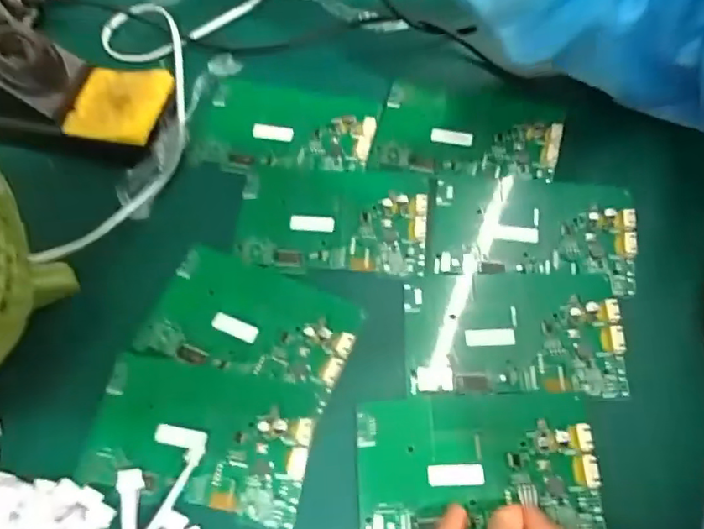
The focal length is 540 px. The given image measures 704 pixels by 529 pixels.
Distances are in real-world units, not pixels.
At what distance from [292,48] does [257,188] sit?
0.141 meters

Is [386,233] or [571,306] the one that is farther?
[386,233]

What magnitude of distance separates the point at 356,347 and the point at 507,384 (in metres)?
0.095

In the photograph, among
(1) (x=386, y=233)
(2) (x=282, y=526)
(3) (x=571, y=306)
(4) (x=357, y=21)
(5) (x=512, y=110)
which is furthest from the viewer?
(4) (x=357, y=21)

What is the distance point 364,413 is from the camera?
0.316m

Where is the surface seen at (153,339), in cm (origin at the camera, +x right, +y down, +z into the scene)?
(-12.7, 4.9, 35.1)

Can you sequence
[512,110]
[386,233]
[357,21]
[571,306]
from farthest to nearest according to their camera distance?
[357,21], [512,110], [386,233], [571,306]

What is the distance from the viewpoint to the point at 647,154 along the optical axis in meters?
0.386

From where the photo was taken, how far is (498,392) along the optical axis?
316mm

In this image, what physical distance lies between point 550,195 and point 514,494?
0.658 ft

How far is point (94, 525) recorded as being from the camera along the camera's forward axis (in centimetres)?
29.8

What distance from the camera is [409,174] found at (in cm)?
39.3

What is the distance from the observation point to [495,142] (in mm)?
400

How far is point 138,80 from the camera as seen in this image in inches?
16.40

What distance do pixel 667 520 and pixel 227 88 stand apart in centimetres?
41.8

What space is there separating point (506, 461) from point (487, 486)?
0.058 ft

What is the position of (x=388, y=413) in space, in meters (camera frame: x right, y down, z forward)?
(0.022, 0.089, 0.316)

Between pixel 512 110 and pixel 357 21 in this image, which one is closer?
pixel 512 110

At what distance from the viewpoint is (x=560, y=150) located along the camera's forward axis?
1.268ft

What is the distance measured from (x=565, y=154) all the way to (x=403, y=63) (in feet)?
0.505

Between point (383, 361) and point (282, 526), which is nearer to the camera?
point (282, 526)

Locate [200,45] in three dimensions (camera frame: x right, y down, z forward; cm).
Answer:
(-12.5, -18.1, 46.4)

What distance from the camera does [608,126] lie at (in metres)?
0.398
